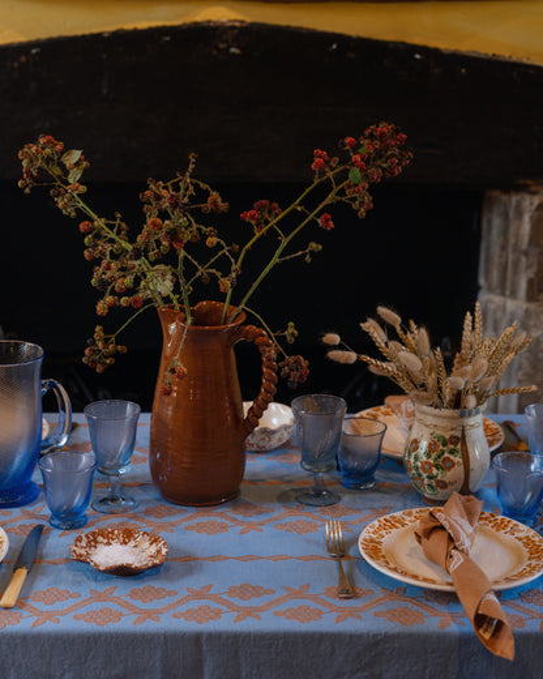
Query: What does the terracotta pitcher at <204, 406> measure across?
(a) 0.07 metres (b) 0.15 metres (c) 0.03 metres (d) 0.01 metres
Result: (b) 0.15 metres
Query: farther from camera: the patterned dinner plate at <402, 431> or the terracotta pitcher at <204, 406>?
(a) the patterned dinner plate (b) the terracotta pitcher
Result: (a) the patterned dinner plate
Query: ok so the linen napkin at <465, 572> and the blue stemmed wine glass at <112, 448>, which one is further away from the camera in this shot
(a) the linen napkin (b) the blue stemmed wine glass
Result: (b) the blue stemmed wine glass
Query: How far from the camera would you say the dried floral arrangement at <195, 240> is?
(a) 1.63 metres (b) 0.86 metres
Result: (a) 1.63 metres
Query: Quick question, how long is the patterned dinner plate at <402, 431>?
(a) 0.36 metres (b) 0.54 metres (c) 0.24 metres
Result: (c) 0.24 metres
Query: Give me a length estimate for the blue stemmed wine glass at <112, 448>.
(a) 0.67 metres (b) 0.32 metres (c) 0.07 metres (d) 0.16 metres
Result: (d) 0.16 metres
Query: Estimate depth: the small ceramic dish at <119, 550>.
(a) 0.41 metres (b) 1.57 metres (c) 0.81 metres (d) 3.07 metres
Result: (b) 1.57 metres
